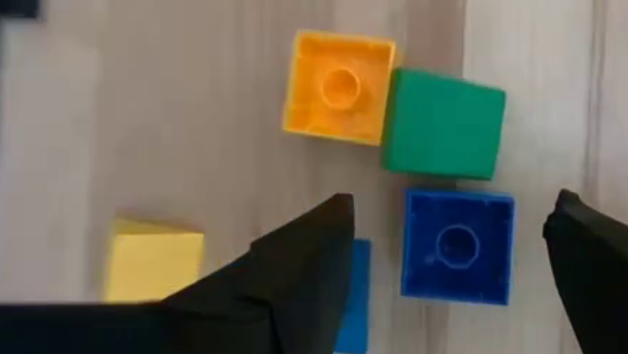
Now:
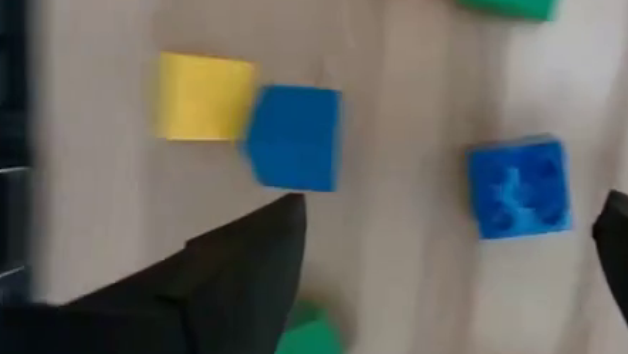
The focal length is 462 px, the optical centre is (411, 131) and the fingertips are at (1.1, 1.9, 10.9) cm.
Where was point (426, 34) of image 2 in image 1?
[364, 195]
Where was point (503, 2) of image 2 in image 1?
[435, 172]
